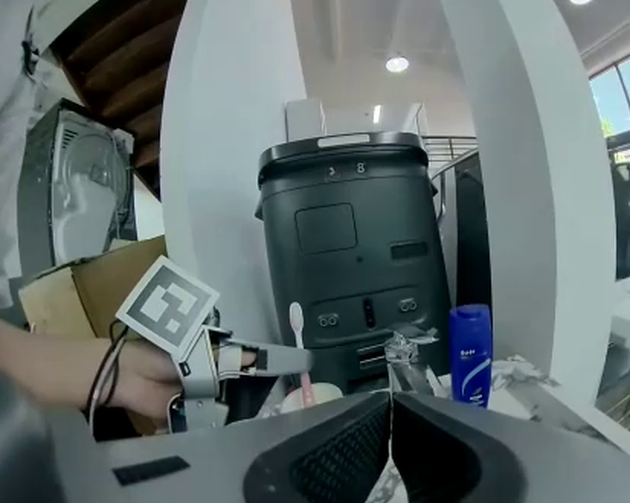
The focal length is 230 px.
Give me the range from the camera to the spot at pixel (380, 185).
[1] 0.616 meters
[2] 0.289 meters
[1]
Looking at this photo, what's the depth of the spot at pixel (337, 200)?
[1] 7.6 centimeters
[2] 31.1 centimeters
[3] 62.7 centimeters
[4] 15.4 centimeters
[3]
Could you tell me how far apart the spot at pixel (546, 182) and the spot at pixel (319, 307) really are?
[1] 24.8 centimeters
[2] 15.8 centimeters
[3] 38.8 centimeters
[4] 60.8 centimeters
[4]
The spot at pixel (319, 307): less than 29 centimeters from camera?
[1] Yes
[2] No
[2]
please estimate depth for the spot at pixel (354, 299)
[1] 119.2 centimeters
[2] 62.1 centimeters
[2]
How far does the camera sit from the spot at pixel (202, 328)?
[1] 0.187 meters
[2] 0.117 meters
[1]
